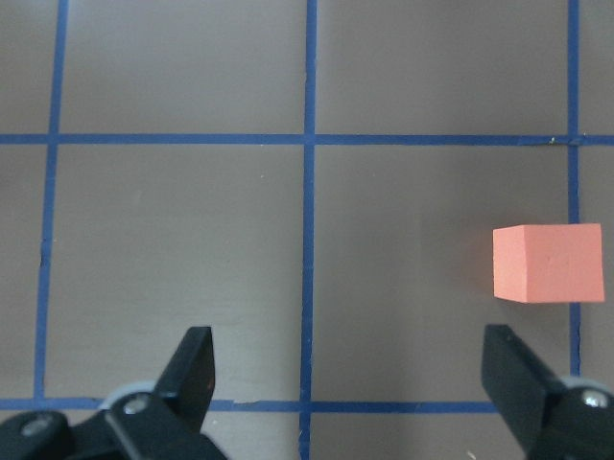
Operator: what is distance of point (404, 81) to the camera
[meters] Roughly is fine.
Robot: 0.41
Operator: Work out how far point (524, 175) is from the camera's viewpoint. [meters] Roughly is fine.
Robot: 0.41
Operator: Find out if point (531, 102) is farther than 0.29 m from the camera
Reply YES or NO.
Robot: YES.
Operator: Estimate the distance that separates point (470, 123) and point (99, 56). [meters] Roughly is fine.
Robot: 0.35
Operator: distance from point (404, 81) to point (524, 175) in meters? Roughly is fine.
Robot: 0.14
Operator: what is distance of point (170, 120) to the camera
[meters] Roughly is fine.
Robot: 0.41
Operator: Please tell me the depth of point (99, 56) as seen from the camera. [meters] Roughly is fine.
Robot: 0.42
